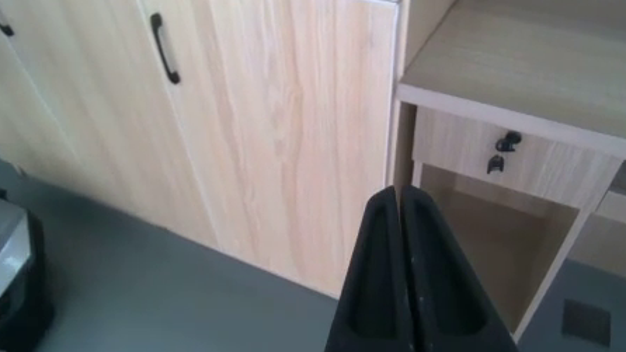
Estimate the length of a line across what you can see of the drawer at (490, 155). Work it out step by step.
Physical size: about 27.3 cm
Edges: (416, 136), (598, 183)
Size in pixels = sqrt((598 - 416)^2 + (183 - 136)^2) = 188 px
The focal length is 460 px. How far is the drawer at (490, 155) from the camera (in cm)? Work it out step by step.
Distance = focal length * physical size / size in pixels = 460 * 27.3 / 188 = 66.8 cm
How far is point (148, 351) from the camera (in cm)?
105.9
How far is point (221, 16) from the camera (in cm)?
69.2
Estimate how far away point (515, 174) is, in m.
0.703
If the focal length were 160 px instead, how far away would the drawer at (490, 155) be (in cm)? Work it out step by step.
Distance = focal length * physical size / size in pixels = 160 * 27.3 / 188 = 23.2 cm
